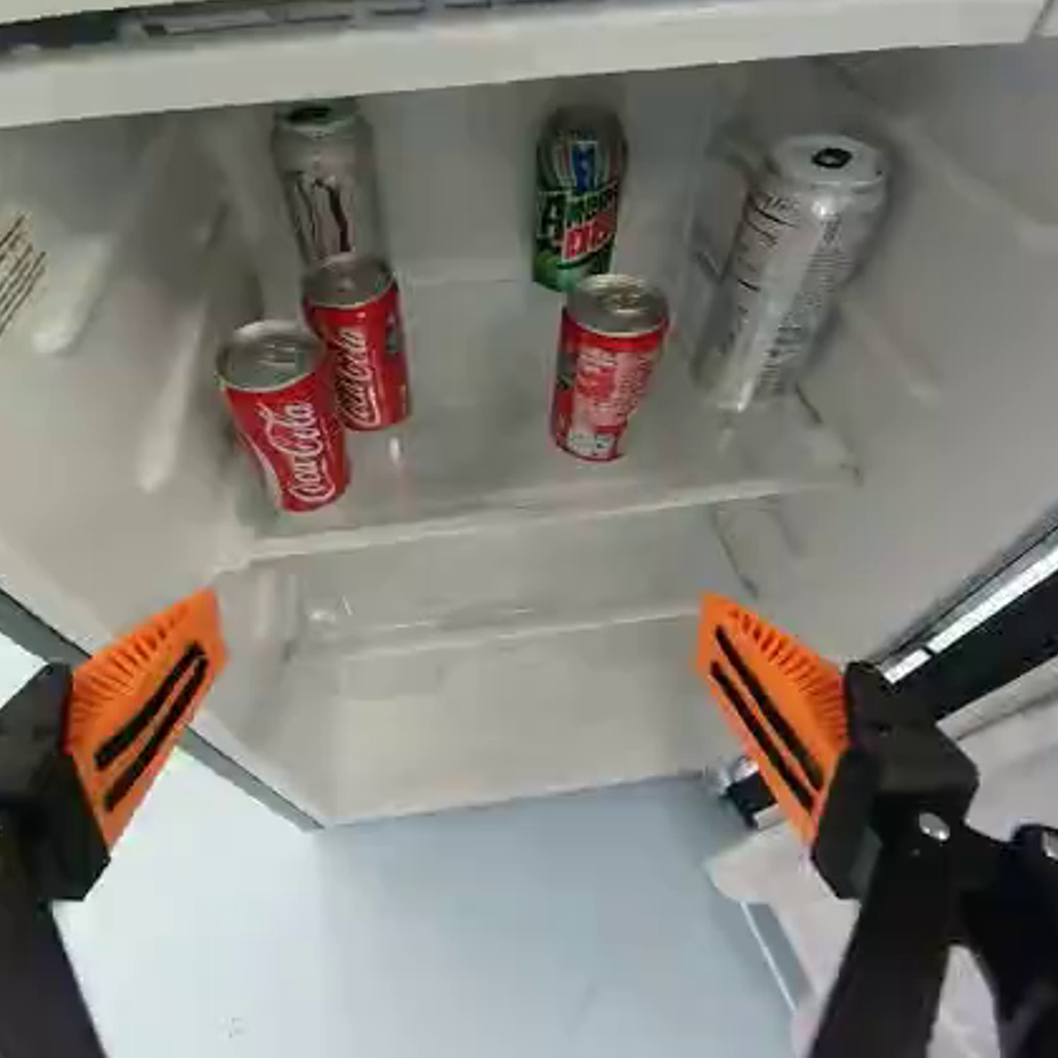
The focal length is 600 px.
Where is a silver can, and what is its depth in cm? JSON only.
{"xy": [326, 185], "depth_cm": 37.9}
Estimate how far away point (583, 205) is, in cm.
43.4
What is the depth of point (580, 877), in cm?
57.6
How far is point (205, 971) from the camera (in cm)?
54.1
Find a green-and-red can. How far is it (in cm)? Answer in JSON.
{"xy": [578, 195], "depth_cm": 42.9}
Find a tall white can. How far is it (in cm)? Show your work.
Pixel: (792, 270)
Edges: (732, 248), (838, 294)
Apparent size = √((838 - 732)² + (294 - 248)²) = 116 px
Actual size ≈ 6.2 cm
Depth = focal length · actual size / apparent size = 600 · 6.2 / 116 = 32.1 cm
